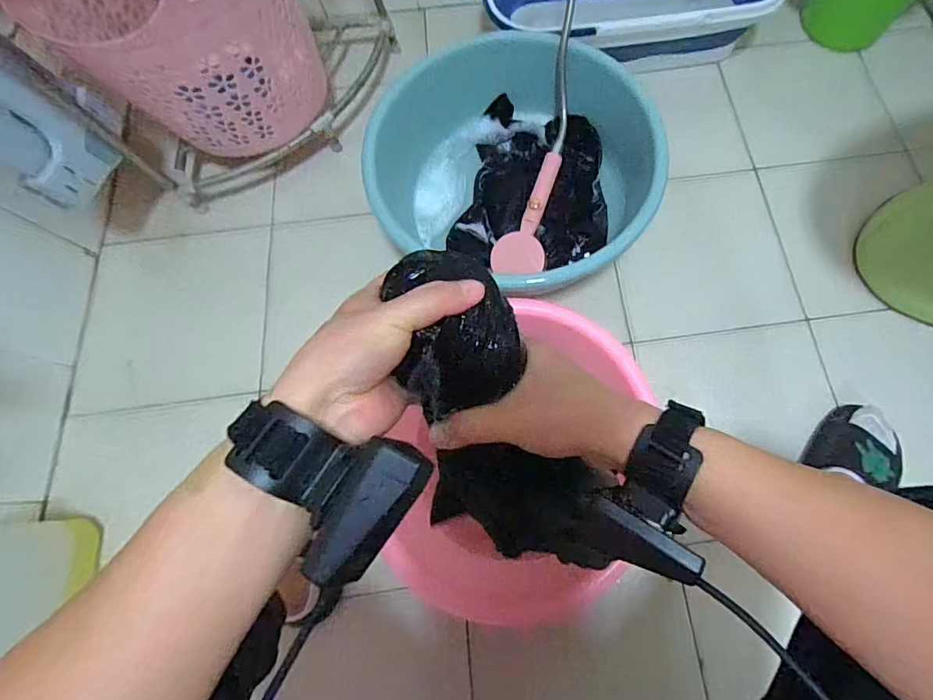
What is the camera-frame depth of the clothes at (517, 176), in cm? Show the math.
Edges: (491, 103), (490, 265)
Actual size across the line of sight ≈ 28.3 cm
Apparent size = √((491 − 490)² + (265 − 103)²) = 162 px
Focal length ≈ 490 px
Distance from the camera = focal length × actual size ÷ apparent size = 490 × 28.3 ÷ 162 = 85.6 cm
